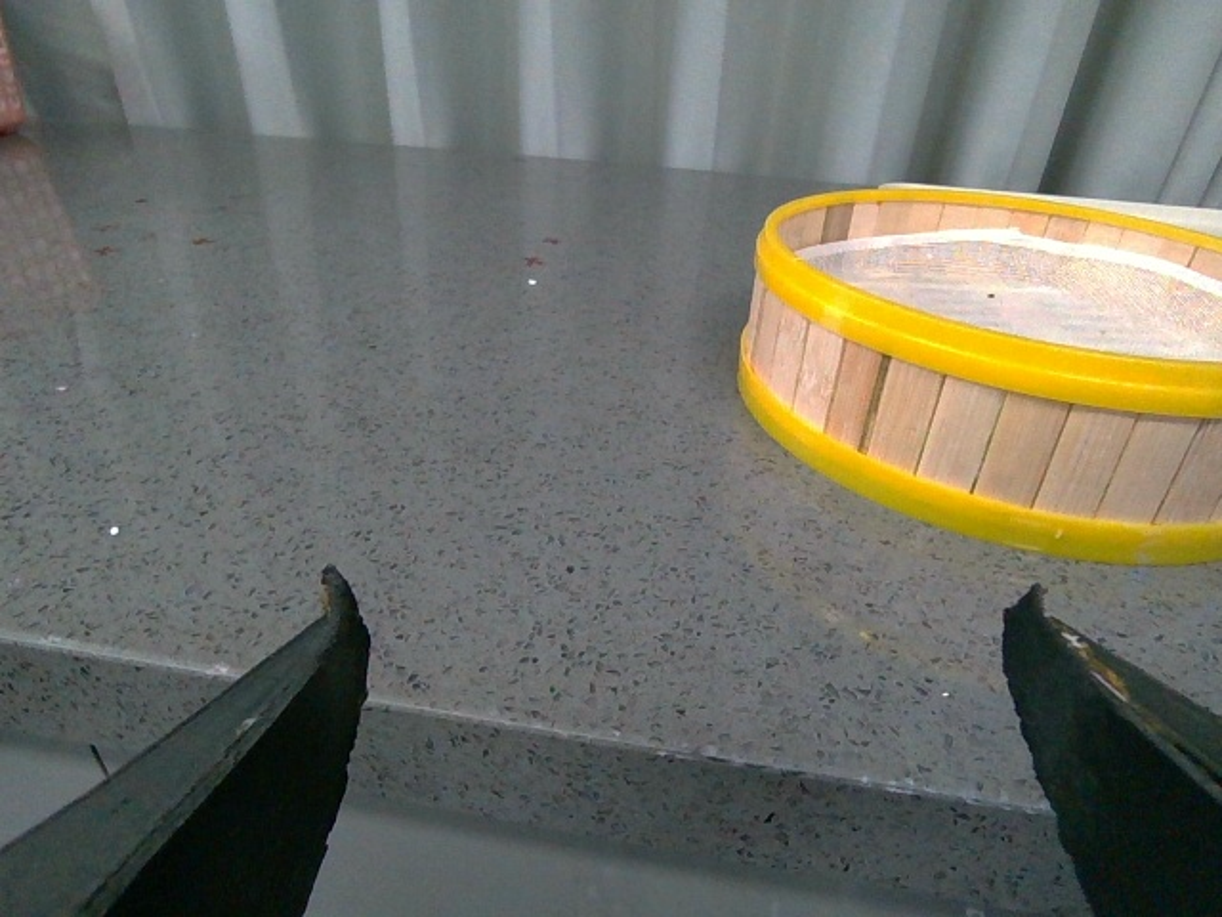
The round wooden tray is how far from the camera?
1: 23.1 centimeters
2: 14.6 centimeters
1
